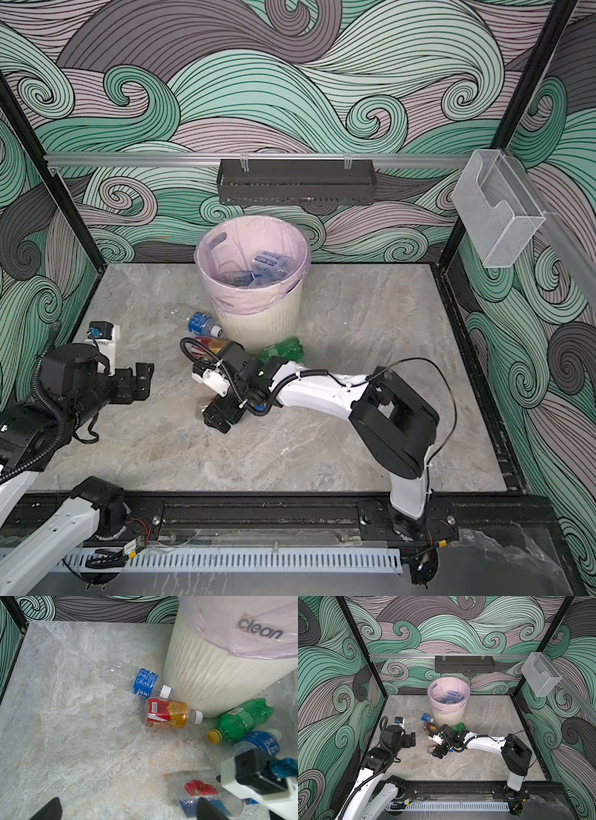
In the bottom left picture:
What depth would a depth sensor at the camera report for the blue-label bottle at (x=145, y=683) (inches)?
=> 13.9 inches.
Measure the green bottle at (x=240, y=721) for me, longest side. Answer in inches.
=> 6.2 inches.
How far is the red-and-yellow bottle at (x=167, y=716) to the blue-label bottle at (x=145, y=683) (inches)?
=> 3.6 inches.
